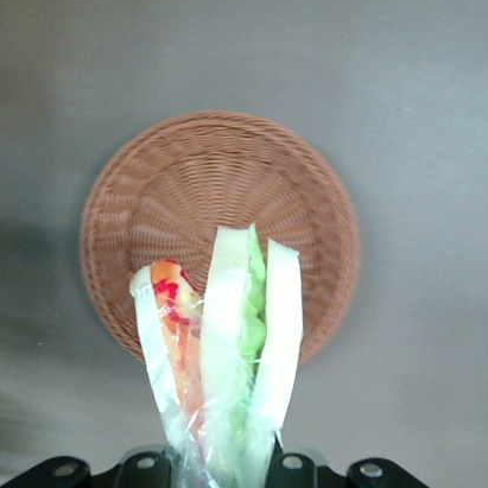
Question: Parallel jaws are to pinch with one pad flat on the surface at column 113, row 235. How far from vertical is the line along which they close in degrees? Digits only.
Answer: 55

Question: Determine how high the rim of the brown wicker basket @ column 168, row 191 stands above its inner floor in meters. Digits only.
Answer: 0.046

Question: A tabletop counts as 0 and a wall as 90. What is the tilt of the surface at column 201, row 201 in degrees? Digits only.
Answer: 1

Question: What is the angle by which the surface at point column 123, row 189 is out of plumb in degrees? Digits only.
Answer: 35

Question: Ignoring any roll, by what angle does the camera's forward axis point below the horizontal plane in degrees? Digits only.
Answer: 80

